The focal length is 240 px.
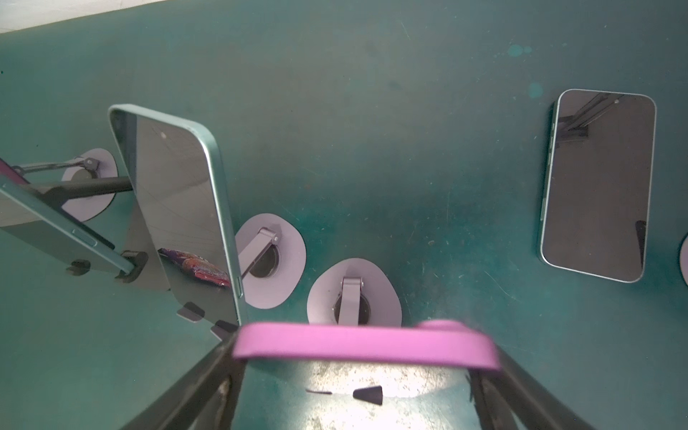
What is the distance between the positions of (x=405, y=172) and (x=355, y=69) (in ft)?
0.402

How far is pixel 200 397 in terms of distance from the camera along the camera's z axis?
0.069 m

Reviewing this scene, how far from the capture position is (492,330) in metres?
0.200

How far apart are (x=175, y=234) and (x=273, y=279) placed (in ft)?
0.338

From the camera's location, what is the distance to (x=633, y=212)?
0.192m

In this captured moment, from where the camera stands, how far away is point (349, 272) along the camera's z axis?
224 mm

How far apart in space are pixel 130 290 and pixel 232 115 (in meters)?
0.211

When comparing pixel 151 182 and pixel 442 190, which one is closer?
pixel 151 182

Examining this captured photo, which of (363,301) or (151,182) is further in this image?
(363,301)

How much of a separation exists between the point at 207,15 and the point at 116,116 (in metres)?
0.275

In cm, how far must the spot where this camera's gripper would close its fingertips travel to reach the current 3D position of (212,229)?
9.6

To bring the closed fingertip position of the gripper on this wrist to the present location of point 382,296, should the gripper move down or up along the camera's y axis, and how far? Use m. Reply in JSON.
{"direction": "down", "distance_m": 0.024}

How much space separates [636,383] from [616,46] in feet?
0.884

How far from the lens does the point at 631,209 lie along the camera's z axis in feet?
0.632

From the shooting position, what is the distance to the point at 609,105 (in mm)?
208

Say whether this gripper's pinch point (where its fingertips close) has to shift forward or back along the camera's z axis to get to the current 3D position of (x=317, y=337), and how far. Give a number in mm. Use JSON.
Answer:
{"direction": "back", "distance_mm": 36}

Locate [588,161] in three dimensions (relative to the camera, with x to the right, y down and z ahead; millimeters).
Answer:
(196, -37, 203)

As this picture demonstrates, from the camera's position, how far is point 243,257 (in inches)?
8.19

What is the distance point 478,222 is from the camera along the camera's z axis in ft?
0.707

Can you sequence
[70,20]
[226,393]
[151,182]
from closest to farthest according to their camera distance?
[226,393] → [151,182] → [70,20]

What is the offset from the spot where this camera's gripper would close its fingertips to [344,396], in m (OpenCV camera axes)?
(-0.009, 0.102, 0.113)

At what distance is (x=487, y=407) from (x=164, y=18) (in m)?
0.490

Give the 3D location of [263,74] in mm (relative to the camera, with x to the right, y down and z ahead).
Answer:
(-109, -145, 281)

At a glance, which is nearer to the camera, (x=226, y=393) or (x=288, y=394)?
(x=226, y=393)

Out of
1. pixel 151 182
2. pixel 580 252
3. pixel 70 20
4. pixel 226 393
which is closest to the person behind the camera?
pixel 226 393

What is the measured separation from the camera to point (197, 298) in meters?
0.177

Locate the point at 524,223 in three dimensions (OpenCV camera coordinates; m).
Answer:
(0.145, 0.013, 0.210)
